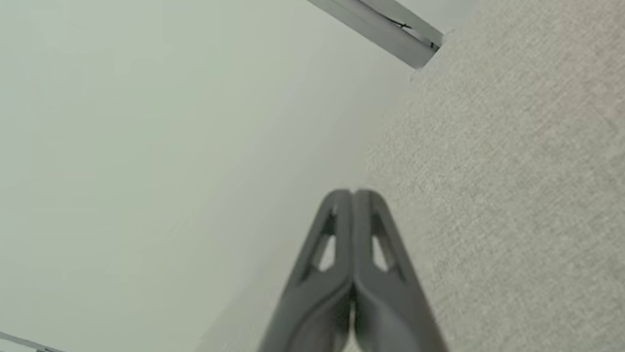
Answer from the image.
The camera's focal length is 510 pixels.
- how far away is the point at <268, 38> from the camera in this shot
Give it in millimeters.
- ~706 mm.
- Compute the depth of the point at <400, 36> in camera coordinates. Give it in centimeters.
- ~69.1 cm.
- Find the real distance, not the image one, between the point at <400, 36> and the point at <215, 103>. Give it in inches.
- ~11.4 in.
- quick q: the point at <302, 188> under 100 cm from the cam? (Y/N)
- Y.
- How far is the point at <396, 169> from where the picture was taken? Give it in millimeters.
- ~347 mm.
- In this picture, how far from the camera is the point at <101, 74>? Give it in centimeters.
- ~75.5 cm.
